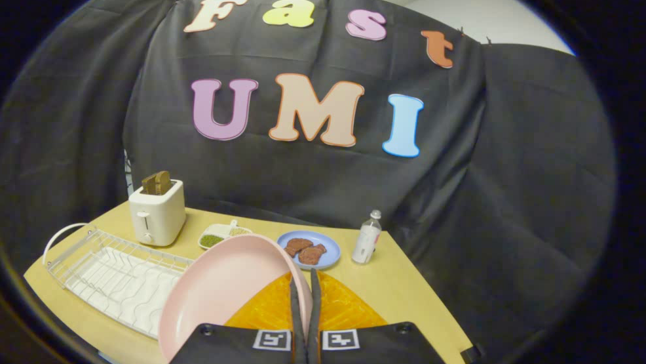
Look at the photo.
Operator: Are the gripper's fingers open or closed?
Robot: Closed, or nearly so
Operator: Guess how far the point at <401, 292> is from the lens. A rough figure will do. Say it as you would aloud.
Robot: forty-nine centimetres
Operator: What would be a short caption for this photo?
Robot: Gripper over a table of kitchen items
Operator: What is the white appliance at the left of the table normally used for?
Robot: Toasting bread
